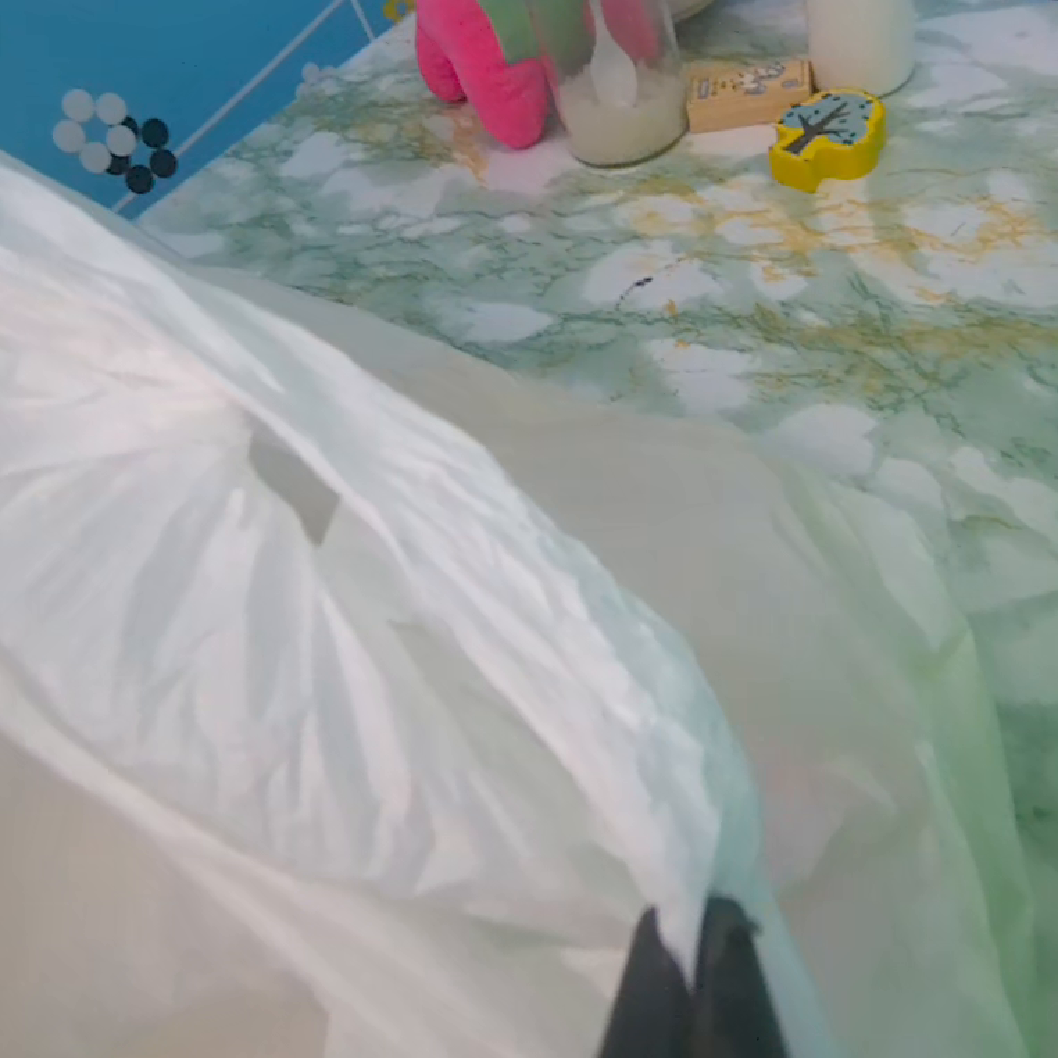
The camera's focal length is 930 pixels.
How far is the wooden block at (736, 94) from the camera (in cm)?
44.3
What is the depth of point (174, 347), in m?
0.104
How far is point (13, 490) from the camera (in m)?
0.107
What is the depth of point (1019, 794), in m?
0.230
